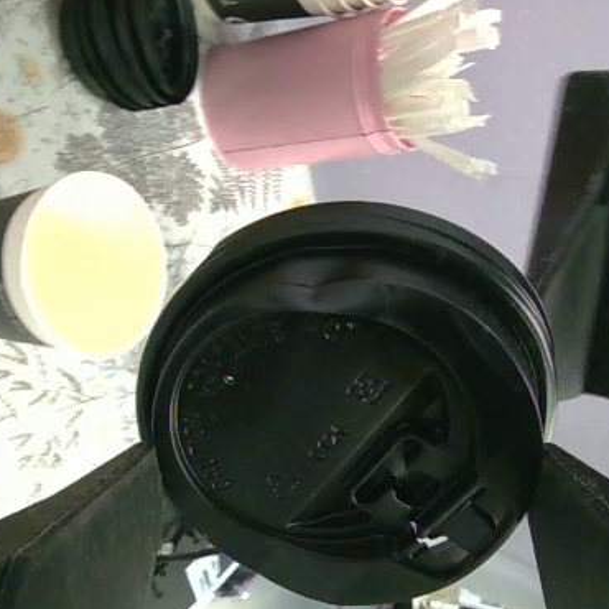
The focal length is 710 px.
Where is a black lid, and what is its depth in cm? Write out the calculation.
Location: (344, 369)
Edges: (146, 354), (540, 445)
Span in pixels = sqrt((540 - 146)^2 + (445 - 354)^2) = 404 px
Physical span ≈ 7.6 cm
Depth = focal length * physical span / span in pixels = 710 * 7.6 / 404 = 13.4 cm
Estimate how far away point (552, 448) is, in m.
0.14
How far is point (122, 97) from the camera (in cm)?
45.5
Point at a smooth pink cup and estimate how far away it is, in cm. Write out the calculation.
Location: (292, 84)
Edges: (299, 30), (315, 161)
Span in pixels = sqrt((315 - 299)^2 + (161 - 30)^2) = 132 px
Physical span ≈ 9.7 cm
Depth = focal length * physical span / span in pixels = 710 * 9.7 / 132 = 52.2 cm
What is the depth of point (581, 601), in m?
0.11
